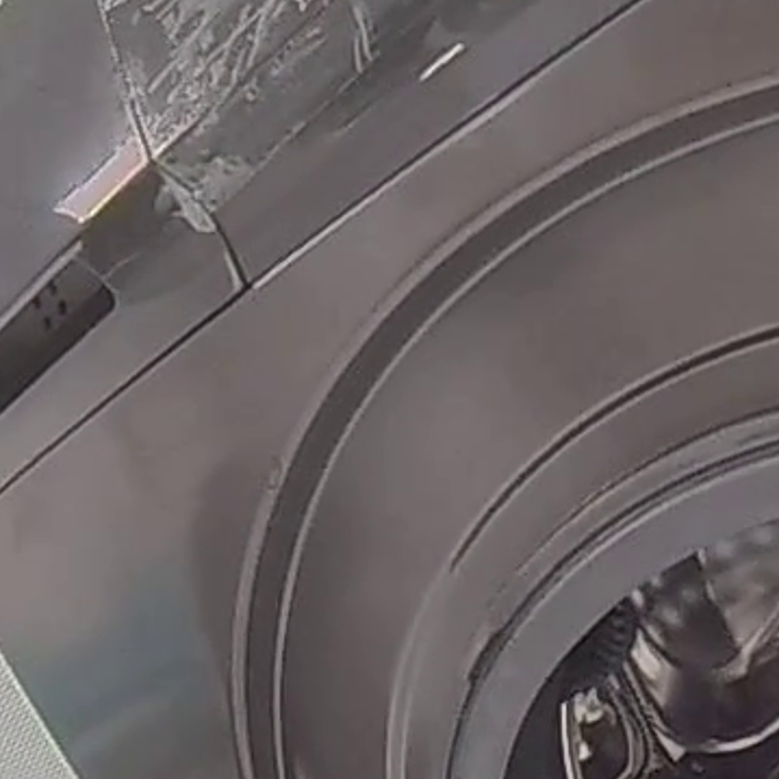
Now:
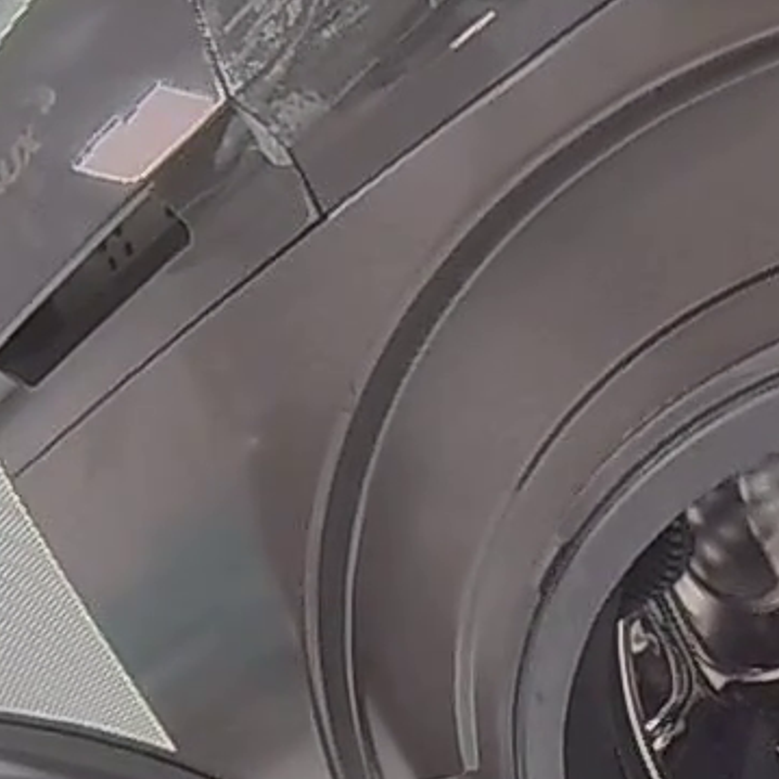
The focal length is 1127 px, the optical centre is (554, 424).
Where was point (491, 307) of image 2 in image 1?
[419, 385]
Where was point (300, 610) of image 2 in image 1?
[228, 689]
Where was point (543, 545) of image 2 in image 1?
[474, 633]
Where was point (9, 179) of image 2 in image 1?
out of view
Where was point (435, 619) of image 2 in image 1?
[365, 704]
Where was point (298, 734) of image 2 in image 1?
out of view
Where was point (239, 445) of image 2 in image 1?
[165, 519]
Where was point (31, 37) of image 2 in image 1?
out of view
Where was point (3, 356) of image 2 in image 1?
out of view
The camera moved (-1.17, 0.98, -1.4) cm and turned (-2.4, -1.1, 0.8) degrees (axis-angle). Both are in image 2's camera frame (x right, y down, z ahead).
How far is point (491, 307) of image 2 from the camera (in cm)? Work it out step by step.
In image 1: (419, 385)
Lens distortion: small
Corrected for the turn = (419, 385) rotated by (2.4, 1.1, -0.8) degrees = (440, 340)
Disparity in x = 440 − 491 = -51 px
Pixels from centre = 440 − 554 = -114 px
Depth = (focal length × move right − pixels from centre × move ahead) ÷ disparity = (1127 × (-1.17) − (-114) × (-1.4)) ÷ (-51) = (-1318.59 − 159.6) ÷ (-51) = -1478.19 ÷ (-51) = 29.0 cm
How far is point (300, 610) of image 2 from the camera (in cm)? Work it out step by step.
In image 1: (228, 689)
Lens distortion: too large to triangulate
Depth ≈ 36.7 cm
